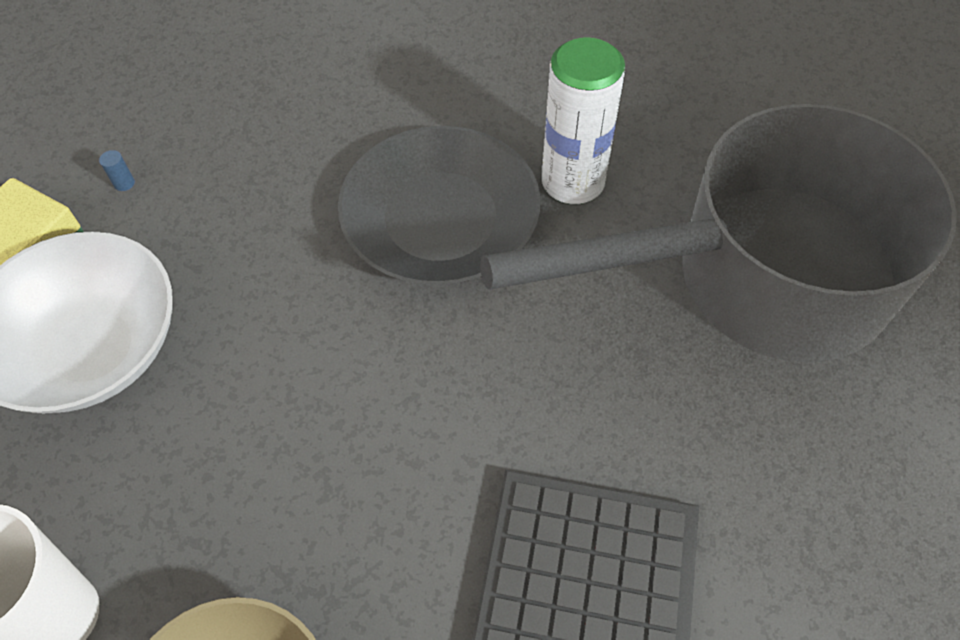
How far is the bowl @ (79,320) to the can @ (581,118)? Give it in cm. Answer in a sentence.
Between the bowl @ (79,320) and the can @ (581,118), the distance is 41cm.
What's the straight distance from the point at (677,350) over to the cap @ (117,170)? Give it in cm. Answer in a sentence.
The 3D distance between the point at (677,350) and the cap @ (117,170) comes to 47cm.
distance from the point at (132,23) to the point at (872,321)? Give it in cm. Answer in a sentence.
distance from the point at (132,23) to the point at (872,321) is roughly 72cm
camera to the bowl @ (79,320) distance pls
Give it in cm. Answer in a sentence.
The z-distance from the camera to the bowl @ (79,320) is 65cm.
